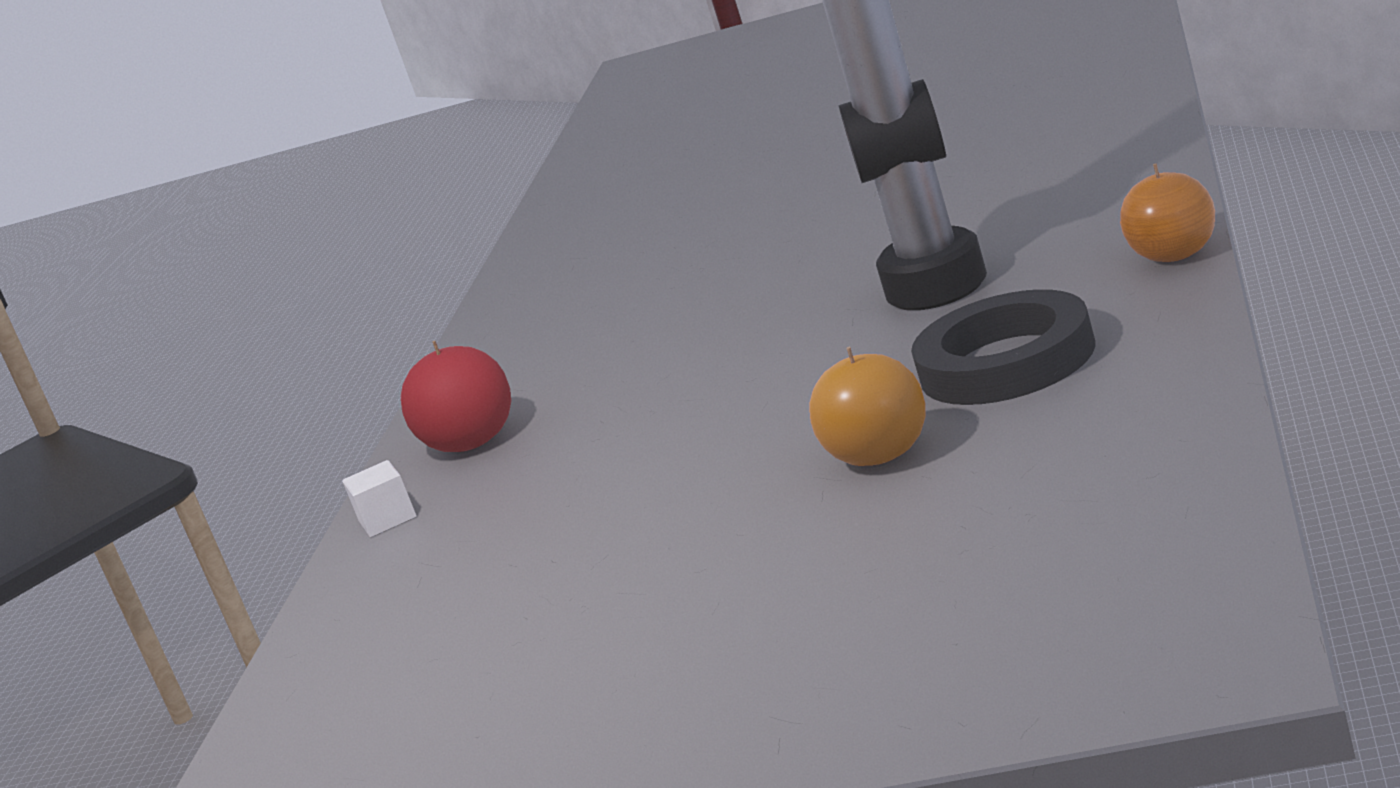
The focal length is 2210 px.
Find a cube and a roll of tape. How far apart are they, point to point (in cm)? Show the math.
Cube: at (379, 498), depth ≈ 148.1 cm
Roll of tape: at (1008, 367), depth ≈ 136.9 cm
Offset across the image ≈ 41.6 cm
Depth offset = 148.1 - 136.9 = 11.2 cm
Straight-line distance = √(offset across the image² + depth offset²) = √(41.6² + 11.2²) = 43.1 cm
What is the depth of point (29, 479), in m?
2.76
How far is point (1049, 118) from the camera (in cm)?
185.0
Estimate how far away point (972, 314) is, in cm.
145.6
